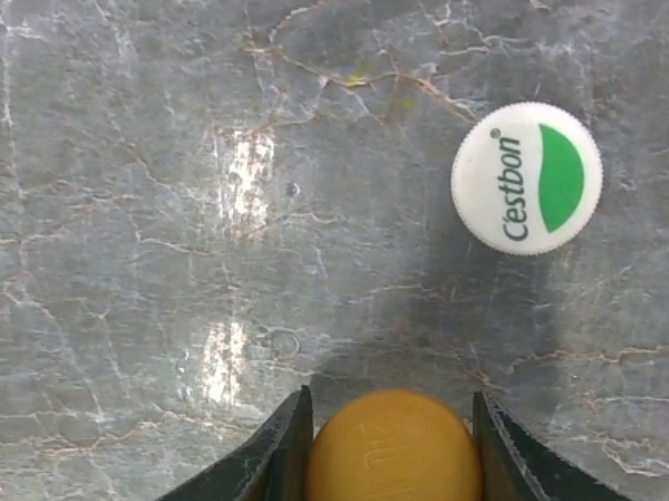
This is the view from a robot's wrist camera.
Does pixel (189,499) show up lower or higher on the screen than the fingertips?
lower
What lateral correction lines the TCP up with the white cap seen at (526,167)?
right: 2.7 centimeters
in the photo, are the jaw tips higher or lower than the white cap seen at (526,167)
lower
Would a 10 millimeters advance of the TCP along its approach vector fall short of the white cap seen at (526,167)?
yes
